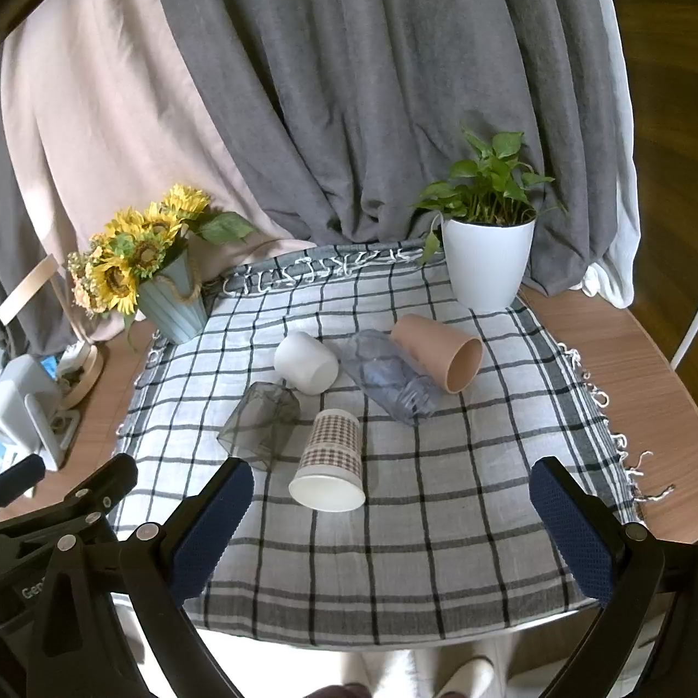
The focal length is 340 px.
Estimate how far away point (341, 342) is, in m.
0.50
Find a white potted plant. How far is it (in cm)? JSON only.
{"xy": [487, 256], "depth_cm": 42.9}
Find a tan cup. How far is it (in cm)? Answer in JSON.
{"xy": [438, 351], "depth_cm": 37.7}
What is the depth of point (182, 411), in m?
0.43
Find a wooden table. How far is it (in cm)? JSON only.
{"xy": [632, 381], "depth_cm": 38.5}
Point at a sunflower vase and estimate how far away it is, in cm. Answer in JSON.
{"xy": [172, 299], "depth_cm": 48.2}
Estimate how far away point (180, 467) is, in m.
0.37
